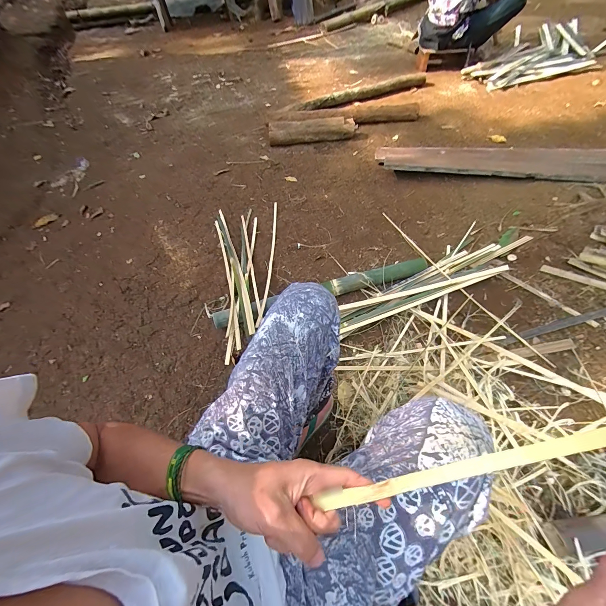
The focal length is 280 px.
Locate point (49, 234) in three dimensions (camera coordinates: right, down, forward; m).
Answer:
(-1.314, -0.357, 1.474)

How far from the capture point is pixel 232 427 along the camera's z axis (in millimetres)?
466

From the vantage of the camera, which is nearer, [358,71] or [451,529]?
[451,529]

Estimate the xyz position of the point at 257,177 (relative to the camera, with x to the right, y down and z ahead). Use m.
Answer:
(-0.239, -0.656, 1.482)

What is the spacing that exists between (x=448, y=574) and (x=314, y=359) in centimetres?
55.0

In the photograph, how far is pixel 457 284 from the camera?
3.061 ft

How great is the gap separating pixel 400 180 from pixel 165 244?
1.139 m

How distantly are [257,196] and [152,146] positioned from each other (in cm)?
110.7

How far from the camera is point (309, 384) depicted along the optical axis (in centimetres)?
48.5

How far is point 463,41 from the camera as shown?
1.887 meters

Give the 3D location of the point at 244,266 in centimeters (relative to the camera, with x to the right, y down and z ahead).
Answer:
(-22.6, -13.9, 108.6)

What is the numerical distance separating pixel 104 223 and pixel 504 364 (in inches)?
70.59

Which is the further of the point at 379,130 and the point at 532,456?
the point at 379,130

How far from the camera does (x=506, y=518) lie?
0.618 metres

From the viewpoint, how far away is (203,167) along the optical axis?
1.618 m

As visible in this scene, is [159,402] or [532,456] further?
[159,402]

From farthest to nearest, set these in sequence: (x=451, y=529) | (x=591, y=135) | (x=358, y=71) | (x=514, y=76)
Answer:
(x=358, y=71)
(x=514, y=76)
(x=591, y=135)
(x=451, y=529)

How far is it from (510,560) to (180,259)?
133.2 cm

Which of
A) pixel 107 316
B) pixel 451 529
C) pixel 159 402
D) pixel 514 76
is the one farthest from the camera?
pixel 514 76

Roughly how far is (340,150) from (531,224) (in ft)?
3.265

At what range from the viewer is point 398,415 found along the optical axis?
1.306ft

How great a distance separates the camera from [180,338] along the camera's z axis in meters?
0.977

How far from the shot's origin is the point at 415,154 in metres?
1.404
